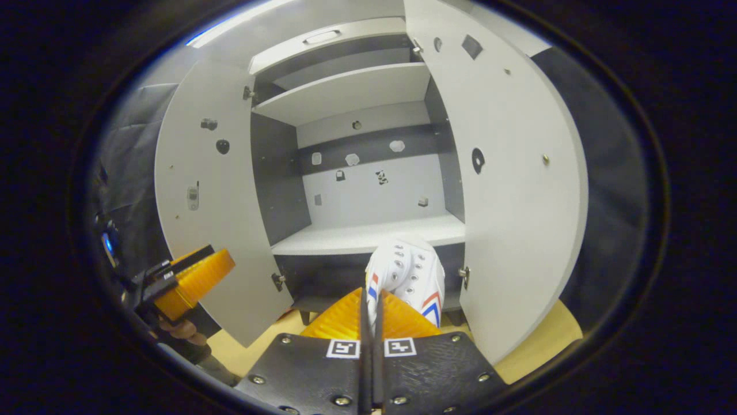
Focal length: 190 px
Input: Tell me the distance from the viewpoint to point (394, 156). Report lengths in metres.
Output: About 0.597 m.
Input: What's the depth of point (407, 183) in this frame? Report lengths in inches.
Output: 24.1 in from the camera.
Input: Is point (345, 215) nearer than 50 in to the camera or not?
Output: Yes.
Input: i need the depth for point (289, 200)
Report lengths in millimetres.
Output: It's roughly 566 mm from the lens.
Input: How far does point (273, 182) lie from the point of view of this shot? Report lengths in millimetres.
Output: Its depth is about 489 mm.
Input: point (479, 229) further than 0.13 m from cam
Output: Yes.
